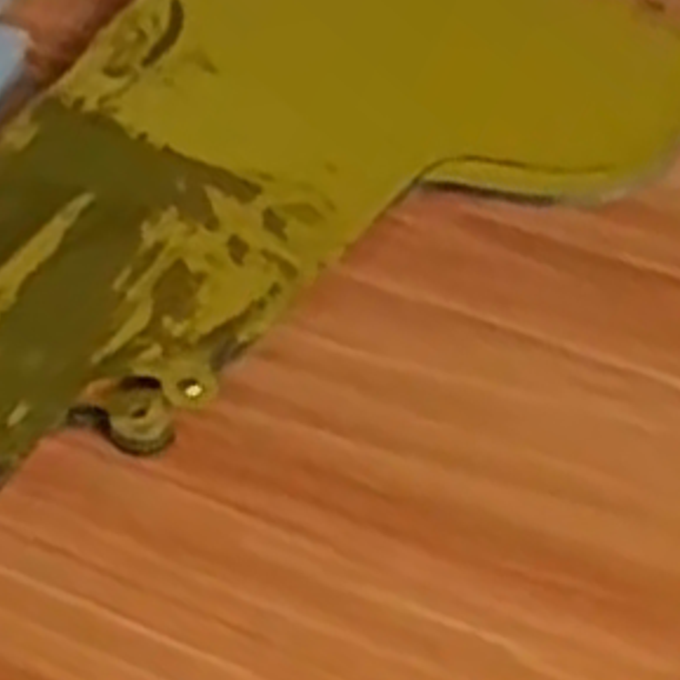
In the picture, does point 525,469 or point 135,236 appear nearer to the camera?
point 525,469

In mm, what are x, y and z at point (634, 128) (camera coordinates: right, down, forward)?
(90, -64, 502)

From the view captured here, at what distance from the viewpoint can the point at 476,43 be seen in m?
0.539

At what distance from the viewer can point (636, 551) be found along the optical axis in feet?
1.262

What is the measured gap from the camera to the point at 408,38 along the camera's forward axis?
1.773 ft

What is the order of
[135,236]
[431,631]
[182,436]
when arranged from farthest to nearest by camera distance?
[135,236] → [182,436] → [431,631]

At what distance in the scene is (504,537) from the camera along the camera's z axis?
39.1 cm

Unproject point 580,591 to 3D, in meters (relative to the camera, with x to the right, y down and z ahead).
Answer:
(0.057, 0.059, 0.377)

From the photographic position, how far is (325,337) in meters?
0.442

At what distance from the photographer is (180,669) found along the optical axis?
37.3cm

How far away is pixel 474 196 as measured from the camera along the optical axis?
48.8 cm

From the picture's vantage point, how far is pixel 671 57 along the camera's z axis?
52.5 cm

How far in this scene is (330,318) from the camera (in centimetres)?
44.7

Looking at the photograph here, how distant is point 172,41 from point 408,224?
111mm

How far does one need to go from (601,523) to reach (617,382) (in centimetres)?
5.1

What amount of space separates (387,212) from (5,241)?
0.110 m

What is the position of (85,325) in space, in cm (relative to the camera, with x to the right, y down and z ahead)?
(-6.8, -0.3, 44.3)

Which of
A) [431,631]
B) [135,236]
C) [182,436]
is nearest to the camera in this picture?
[431,631]

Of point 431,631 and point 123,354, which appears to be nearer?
point 431,631

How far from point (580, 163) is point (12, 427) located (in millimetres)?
189

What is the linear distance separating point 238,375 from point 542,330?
0.084m

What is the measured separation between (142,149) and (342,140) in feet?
0.201

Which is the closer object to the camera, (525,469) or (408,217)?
(525,469)
